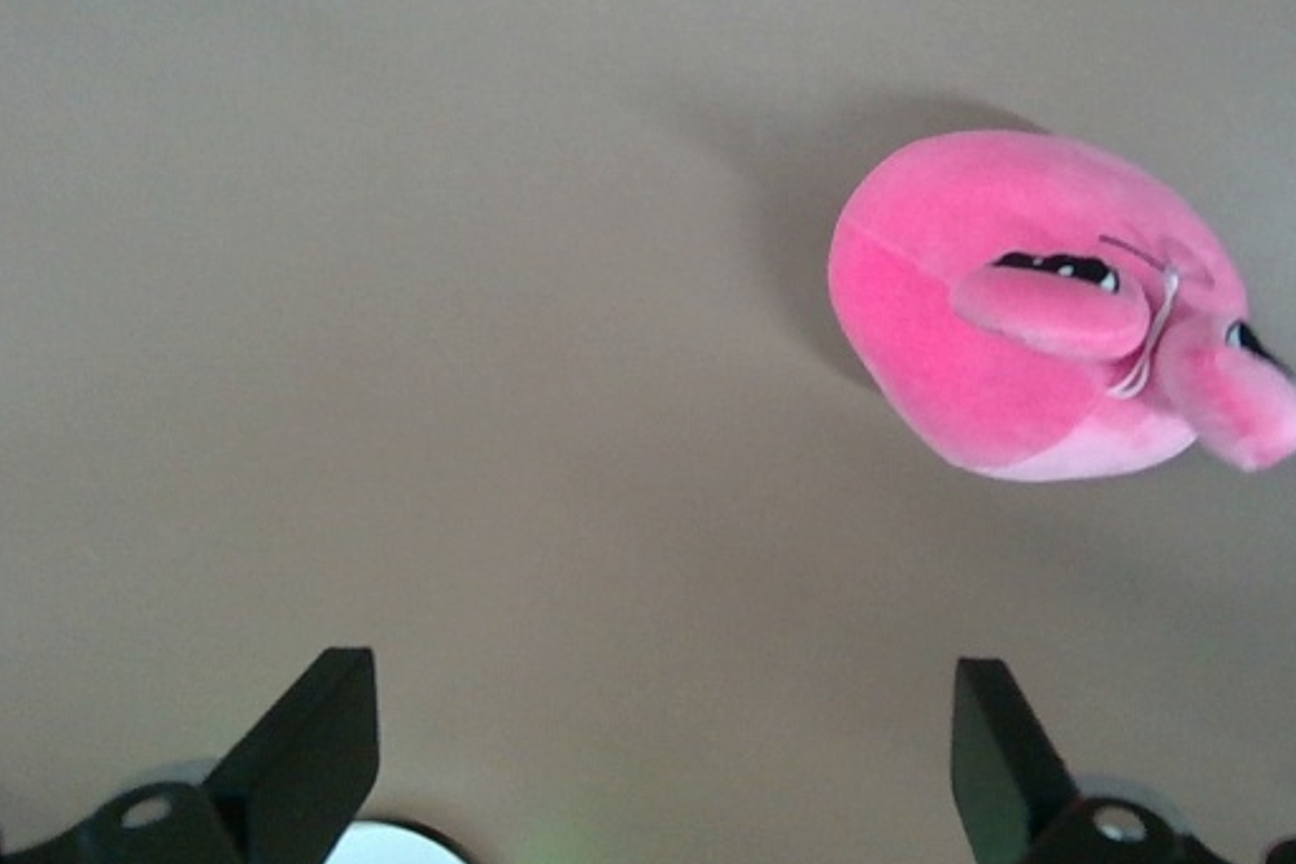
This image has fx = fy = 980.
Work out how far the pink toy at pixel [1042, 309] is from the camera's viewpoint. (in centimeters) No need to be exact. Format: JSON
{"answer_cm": 31}
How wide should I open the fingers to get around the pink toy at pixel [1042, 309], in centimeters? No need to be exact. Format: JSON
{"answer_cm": 16}
